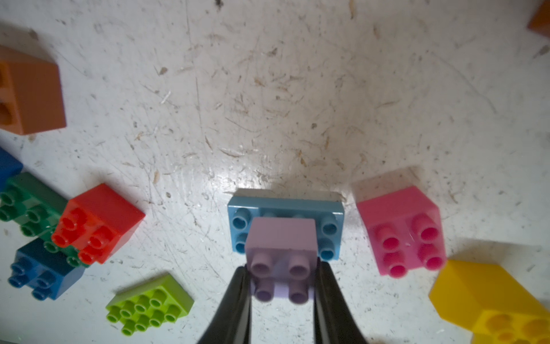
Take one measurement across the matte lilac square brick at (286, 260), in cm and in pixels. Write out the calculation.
Real size ≈ 2.9 cm
Opposite edges: (246, 259), (317, 261)
Size in the image = √((317 - 246)² + (261 - 259)²) = 71 px
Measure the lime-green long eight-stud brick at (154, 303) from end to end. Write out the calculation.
Real size ≈ 6.5 cm
Opposite edges: (109, 321), (186, 292)
Size in the image = √((186 - 109)² + (321 - 292)²) = 82 px
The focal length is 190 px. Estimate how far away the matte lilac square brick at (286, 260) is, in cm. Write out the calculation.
Distance = focal length × real size / size in the image = 190 × 2.9 / 71 = 7.8 cm
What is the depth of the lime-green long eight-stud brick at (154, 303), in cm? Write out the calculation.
Distance = focal length × real size / size in the image = 190 × 6.5 / 82 = 15.1 cm
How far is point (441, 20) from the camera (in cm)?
8.0
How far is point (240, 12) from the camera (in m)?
0.086
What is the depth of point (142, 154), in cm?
11.2
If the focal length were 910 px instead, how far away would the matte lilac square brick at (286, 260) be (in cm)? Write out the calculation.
Distance = focal length × real size / size in the image = 910 × 2.9 / 71 = 37.2 cm
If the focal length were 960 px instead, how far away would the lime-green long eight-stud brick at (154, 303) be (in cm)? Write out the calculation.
Distance = focal length × real size / size in the image = 960 × 6.5 / 82 = 76.1 cm
